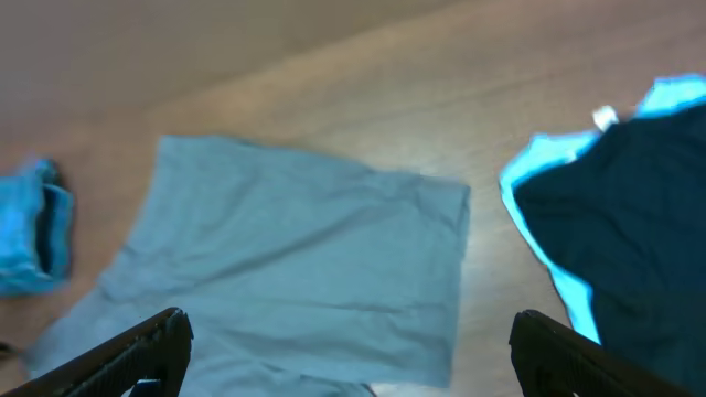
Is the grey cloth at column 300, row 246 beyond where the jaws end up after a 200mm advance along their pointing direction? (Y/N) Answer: Y
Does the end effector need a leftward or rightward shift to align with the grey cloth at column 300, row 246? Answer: Left
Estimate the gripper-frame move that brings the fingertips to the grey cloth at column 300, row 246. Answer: 76mm to the left, 216mm down, 381mm forward
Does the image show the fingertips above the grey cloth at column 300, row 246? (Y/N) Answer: N
